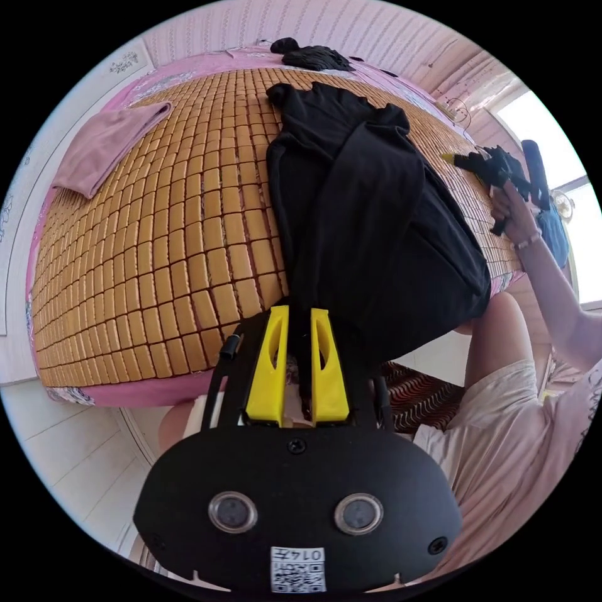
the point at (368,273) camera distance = 204 mm.
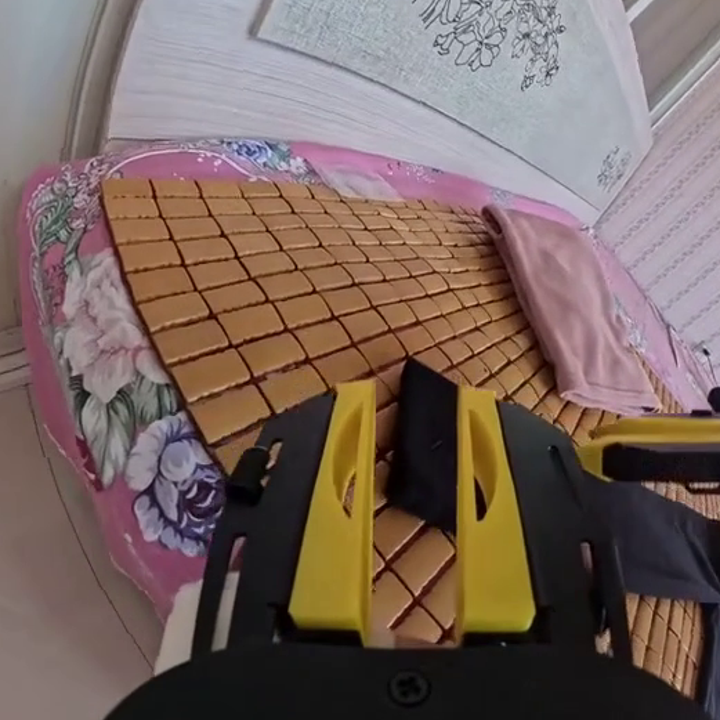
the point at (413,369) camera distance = 272 mm.
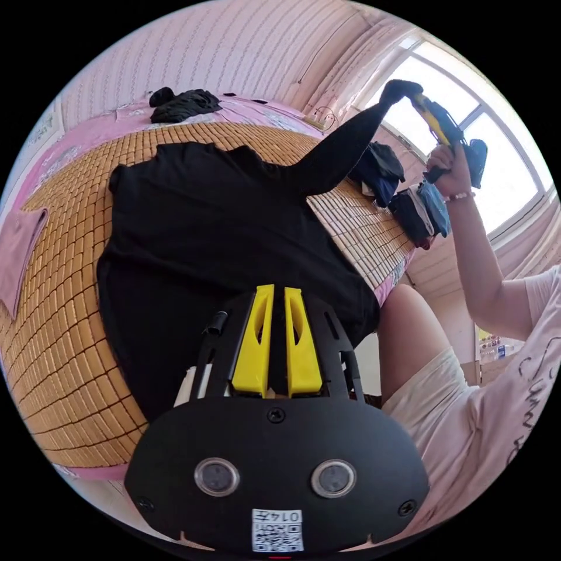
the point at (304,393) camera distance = 61 mm.
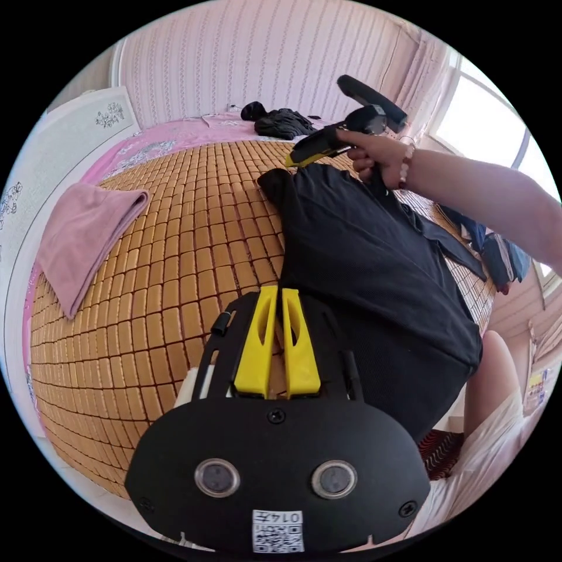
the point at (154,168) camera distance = 314 mm.
